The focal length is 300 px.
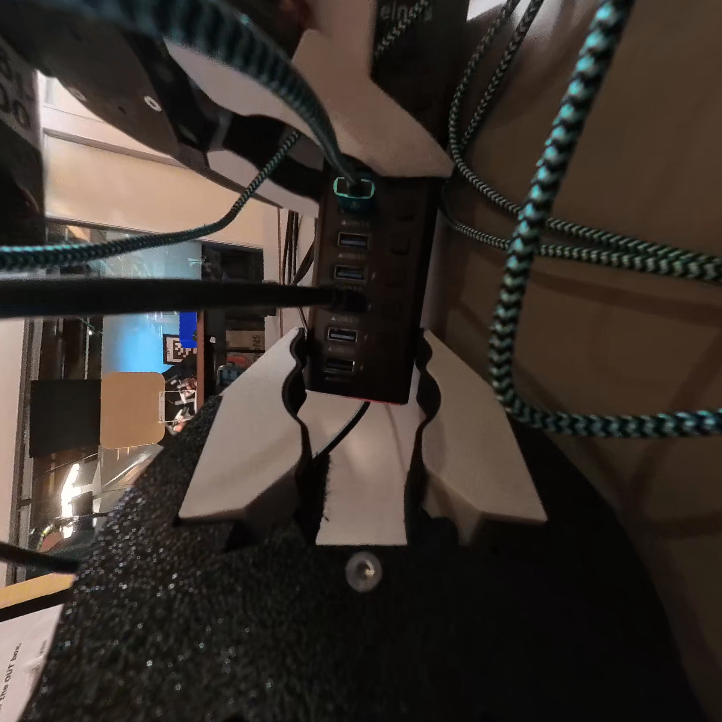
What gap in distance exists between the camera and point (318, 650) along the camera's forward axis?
0.136 ft

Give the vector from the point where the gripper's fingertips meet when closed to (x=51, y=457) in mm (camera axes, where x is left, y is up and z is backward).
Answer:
(3077, -974, -2858)

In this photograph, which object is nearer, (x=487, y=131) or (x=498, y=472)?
(x=498, y=472)

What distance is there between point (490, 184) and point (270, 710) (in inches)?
5.93

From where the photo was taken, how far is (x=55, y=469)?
3.036 meters

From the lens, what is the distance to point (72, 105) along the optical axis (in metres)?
3.283

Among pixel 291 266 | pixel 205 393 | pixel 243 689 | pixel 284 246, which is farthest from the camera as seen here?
pixel 205 393

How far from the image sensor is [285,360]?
0.108m

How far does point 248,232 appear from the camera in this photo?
3979 mm

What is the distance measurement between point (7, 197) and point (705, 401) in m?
0.209

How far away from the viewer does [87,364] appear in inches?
126.06

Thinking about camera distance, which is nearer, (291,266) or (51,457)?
(291,266)

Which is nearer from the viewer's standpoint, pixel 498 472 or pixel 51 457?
pixel 498 472

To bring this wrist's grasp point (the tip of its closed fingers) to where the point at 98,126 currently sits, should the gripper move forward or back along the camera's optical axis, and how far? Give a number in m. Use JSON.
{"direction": "forward", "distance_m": 3.198}

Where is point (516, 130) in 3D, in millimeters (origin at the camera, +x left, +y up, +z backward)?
(-55, 82, -108)

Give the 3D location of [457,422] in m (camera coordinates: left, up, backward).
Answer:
(-0.027, -0.017, -0.084)

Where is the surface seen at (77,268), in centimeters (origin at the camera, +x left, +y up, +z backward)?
(324.9, 105.9, -347.4)

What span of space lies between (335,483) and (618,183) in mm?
257

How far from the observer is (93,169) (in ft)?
10.913

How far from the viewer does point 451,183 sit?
13.8 centimetres

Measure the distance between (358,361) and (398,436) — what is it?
0.066m

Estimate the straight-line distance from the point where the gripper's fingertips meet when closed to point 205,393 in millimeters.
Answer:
1624

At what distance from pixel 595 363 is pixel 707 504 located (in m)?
0.037

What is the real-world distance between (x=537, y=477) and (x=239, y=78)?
142mm

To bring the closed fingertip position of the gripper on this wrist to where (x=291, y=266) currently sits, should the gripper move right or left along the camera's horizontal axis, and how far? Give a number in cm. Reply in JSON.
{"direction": "left", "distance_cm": 9.3}

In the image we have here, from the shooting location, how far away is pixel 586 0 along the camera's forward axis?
0.286ft

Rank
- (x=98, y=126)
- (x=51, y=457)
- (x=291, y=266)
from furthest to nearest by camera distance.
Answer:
(x=98, y=126)
(x=51, y=457)
(x=291, y=266)
